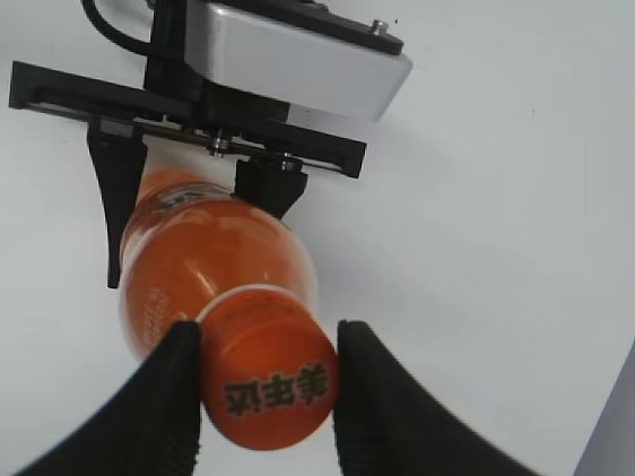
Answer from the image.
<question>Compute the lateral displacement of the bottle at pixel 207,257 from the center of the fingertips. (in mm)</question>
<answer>16 to the left</answer>
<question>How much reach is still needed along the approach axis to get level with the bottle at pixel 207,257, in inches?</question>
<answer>1.2</answer>
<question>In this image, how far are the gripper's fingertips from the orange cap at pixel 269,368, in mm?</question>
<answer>14</answer>
